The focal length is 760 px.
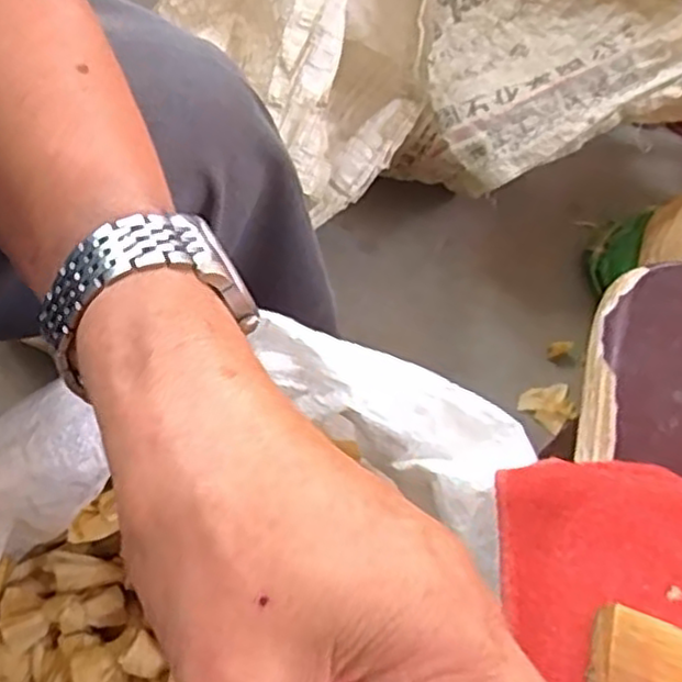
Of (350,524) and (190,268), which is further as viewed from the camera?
(190,268)

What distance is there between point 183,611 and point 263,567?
0.021m

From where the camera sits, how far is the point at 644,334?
13.04 inches

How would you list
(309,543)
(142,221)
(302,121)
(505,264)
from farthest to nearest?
1. (505,264)
2. (302,121)
3. (142,221)
4. (309,543)

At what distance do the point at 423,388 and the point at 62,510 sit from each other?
0.559ft

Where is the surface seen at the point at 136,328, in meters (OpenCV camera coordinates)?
(-0.052, -0.003, 0.186)

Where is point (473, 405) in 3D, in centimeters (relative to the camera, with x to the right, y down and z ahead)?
(5.5, 2.7, 34.4)

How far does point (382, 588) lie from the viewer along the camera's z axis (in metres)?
0.165

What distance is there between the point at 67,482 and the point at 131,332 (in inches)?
6.42

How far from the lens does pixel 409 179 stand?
88.6cm

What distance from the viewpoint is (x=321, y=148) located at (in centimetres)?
54.6

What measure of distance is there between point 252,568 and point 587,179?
2.893 feet

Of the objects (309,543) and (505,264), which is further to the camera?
(505,264)

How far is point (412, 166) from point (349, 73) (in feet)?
0.403

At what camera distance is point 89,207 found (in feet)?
0.670

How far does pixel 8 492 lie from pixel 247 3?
0.488 meters

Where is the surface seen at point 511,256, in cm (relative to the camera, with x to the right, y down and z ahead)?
(18.6, -9.8, 88.4)

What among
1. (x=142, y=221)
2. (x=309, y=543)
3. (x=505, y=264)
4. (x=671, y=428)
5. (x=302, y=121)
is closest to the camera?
(x=309, y=543)

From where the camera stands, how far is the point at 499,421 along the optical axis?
34.2cm

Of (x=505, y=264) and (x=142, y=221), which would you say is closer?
(x=142, y=221)

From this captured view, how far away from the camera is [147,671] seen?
39.0 cm

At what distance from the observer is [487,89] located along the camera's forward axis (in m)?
0.752

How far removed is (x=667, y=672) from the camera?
248mm
